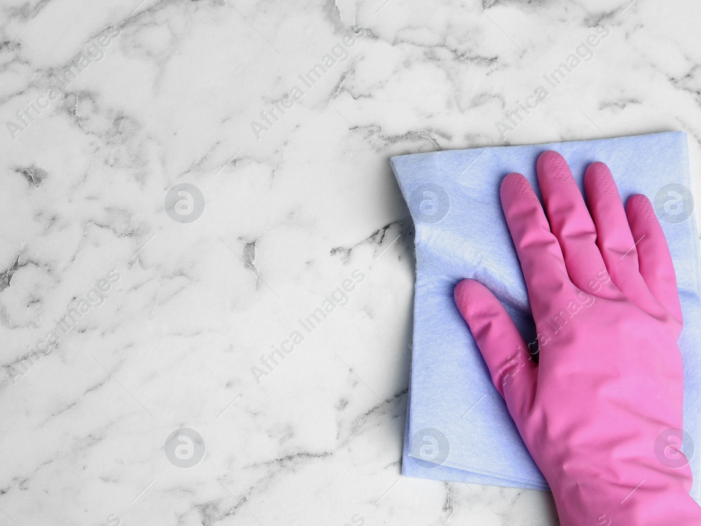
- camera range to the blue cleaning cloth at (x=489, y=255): 502mm.
